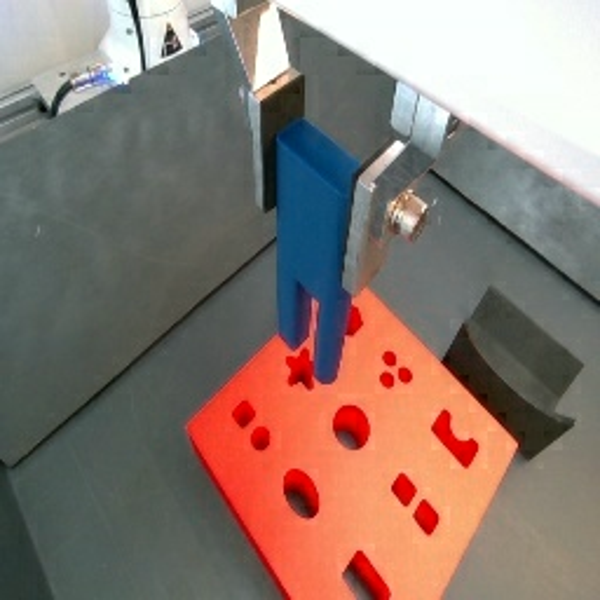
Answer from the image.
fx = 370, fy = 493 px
[INFO] the surface at (404, 99) distance to camera: 0.109 m
[INFO] flat red block position in the image: (352, 505)
[INFO] the surface at (186, 343) range from camera: 0.446 m
